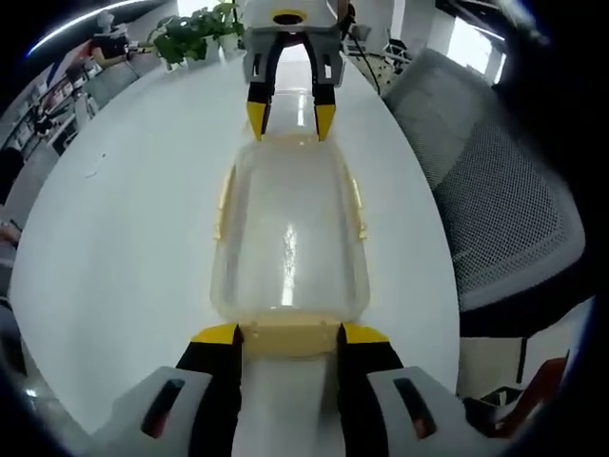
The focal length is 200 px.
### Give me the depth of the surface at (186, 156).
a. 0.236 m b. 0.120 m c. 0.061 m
a

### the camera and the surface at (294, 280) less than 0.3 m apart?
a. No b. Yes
b

